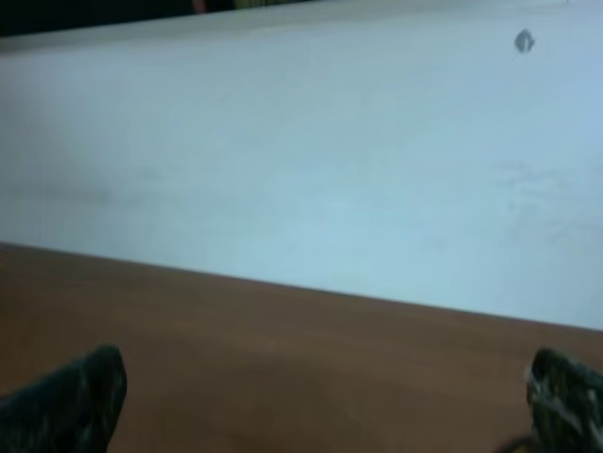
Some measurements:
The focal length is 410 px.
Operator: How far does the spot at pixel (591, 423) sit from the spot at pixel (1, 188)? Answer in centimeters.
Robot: Looks like 101.6 cm.
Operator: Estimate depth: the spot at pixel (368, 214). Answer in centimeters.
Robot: Estimated at 54.2 cm.
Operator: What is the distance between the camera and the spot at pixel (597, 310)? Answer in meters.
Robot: The depth is 0.471 m.
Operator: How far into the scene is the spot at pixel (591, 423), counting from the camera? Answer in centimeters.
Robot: Somewhere near 7.1 cm.
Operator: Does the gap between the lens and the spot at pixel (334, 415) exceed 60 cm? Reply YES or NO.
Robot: NO.
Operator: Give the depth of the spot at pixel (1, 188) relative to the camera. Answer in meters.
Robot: Approximately 0.845 m.
